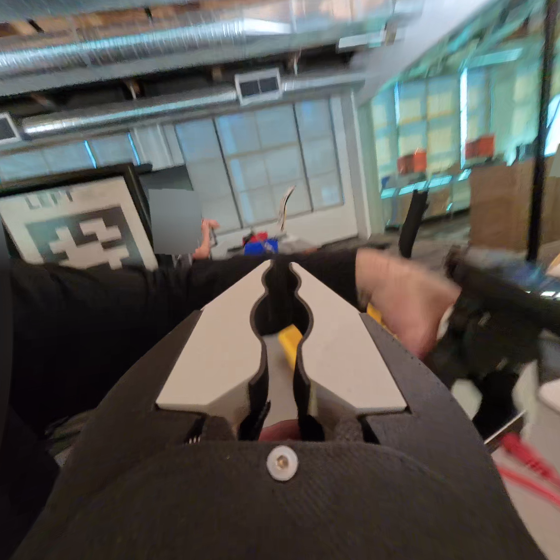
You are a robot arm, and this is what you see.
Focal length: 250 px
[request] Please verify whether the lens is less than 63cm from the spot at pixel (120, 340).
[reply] yes
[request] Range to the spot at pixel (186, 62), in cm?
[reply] 287.3cm
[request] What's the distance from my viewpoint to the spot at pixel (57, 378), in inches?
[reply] 9.9in
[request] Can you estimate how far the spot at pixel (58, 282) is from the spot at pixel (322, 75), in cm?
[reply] 517.4cm
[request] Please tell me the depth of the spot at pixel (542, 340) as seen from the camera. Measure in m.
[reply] 0.472m
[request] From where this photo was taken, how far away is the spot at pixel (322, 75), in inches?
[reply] 164.9in
